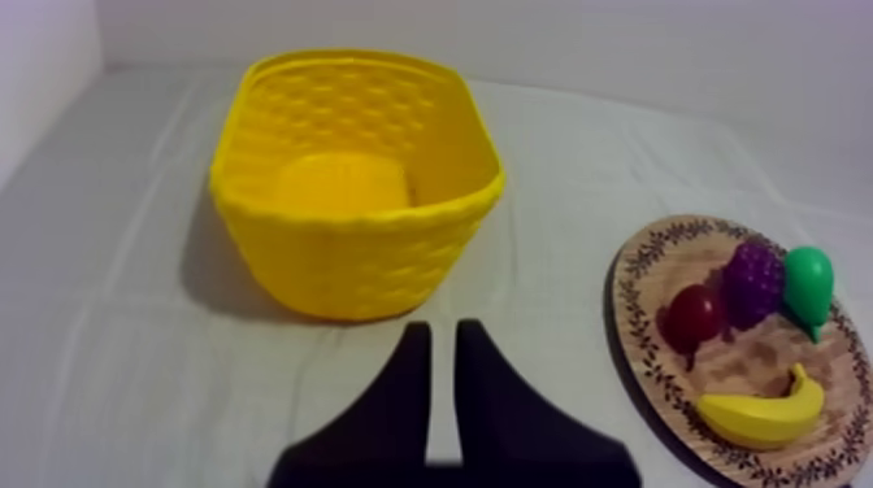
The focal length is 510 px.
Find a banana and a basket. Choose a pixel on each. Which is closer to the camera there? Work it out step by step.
Banana: at (765, 413), depth ≈ 29.6 cm
Basket: at (354, 182), depth ≈ 46.9 cm
Comparison: 29.6 < 46.9
Answer: banana
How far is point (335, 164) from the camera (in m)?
0.48
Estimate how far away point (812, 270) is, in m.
0.41
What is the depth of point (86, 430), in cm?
26.7
